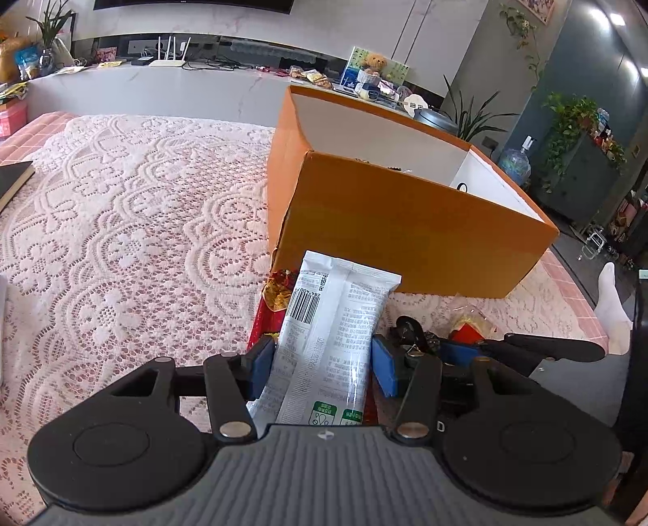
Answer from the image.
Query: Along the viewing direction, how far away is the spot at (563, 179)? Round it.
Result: Approx. 201 centimeters.
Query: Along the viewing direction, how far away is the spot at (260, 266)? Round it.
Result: Approx. 25 centimeters.
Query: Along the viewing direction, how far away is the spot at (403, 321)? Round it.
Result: Approx. 20 centimeters.
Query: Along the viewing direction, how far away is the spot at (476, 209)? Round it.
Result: Approx. 22 centimeters.
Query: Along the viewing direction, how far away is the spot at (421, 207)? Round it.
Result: Approx. 21 centimeters.
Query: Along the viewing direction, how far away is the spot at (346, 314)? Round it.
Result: Approx. 16 centimeters.
